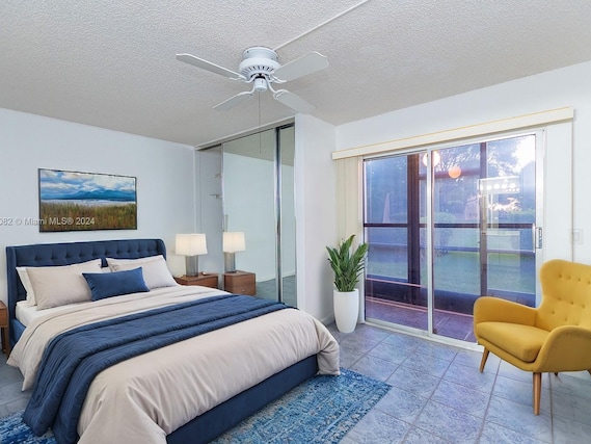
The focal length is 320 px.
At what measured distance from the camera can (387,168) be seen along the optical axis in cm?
415

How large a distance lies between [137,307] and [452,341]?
10.5 feet

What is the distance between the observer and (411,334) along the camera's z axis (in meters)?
3.79

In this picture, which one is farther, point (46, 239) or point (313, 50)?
point (46, 239)

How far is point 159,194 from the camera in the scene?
190 inches

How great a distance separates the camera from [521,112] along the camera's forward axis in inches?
115

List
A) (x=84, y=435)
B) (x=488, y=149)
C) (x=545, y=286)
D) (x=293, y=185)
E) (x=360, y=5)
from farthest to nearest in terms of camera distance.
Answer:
(x=293, y=185), (x=488, y=149), (x=545, y=286), (x=360, y=5), (x=84, y=435)

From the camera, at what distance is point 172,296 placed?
3263 millimetres

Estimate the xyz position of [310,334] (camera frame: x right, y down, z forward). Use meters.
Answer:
(0.12, 0.93, 2.67)

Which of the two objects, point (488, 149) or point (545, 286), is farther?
point (488, 149)

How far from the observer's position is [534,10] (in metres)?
1.95

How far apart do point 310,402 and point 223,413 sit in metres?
0.67

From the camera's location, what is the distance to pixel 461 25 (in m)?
2.09

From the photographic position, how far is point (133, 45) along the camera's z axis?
226 cm

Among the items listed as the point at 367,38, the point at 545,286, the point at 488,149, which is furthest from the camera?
the point at 488,149

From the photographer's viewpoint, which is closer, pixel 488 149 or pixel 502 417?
pixel 502 417

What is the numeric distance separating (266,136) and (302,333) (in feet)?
8.89

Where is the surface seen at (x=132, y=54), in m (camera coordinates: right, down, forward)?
(-1.19, -1.22, 2.38)

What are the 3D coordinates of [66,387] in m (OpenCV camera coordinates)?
(-1.33, 0.96, 1.90)

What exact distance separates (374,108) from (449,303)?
94.8 inches

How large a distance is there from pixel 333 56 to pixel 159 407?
8.40 ft

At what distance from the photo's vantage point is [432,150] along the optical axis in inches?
143

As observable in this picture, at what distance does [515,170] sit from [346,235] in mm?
1957
